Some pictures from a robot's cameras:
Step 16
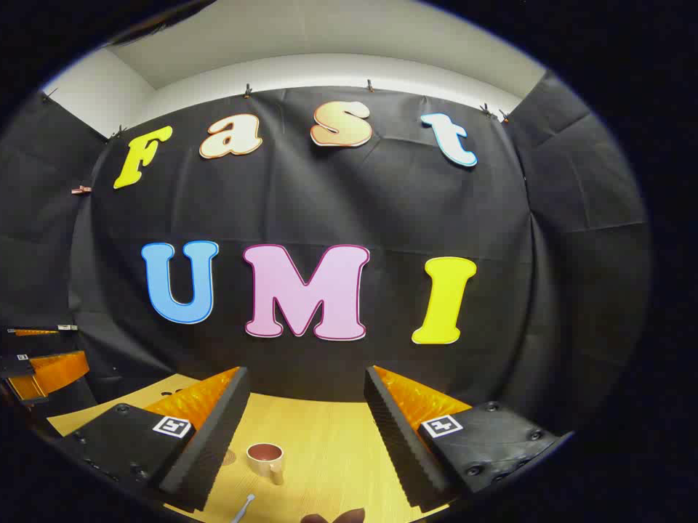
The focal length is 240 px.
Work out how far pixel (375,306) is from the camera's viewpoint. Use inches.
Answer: approx. 24.8 in
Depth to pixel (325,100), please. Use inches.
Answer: approx. 25.9 in
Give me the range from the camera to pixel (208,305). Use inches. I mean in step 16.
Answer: approx. 24.3 in
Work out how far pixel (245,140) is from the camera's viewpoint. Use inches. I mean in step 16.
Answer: approx. 24.6 in
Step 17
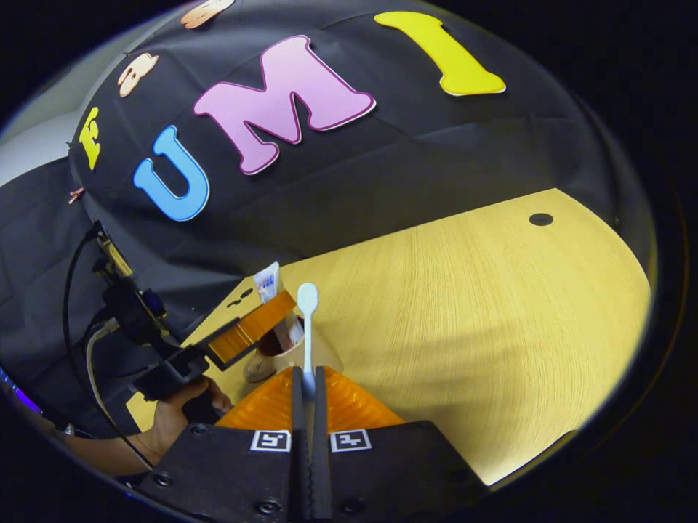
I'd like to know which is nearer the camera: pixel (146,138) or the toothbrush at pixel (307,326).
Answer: the toothbrush at pixel (307,326)
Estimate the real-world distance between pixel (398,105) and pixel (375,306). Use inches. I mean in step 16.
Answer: approx. 31.1 in
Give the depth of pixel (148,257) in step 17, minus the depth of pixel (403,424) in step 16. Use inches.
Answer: 26.2 in
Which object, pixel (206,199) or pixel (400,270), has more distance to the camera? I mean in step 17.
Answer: pixel (206,199)
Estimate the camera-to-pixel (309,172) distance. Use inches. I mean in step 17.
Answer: approx. 18.7 in
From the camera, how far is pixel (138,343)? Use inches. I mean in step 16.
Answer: approx. 23.4 in
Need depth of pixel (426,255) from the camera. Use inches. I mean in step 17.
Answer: approx. 16.9 in
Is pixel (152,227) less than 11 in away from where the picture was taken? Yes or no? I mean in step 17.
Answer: no
